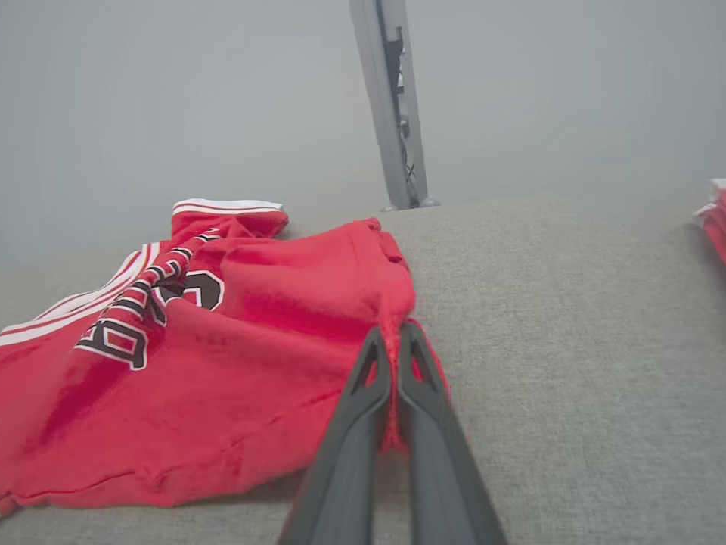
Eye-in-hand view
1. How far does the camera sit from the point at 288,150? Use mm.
approximately 664 mm
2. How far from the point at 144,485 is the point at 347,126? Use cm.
approximately 57.3 cm
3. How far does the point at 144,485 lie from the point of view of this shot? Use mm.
approximately 172 mm
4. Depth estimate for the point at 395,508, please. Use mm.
approximately 142 mm
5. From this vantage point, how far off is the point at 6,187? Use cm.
approximately 78.0 cm
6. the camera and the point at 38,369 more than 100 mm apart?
yes
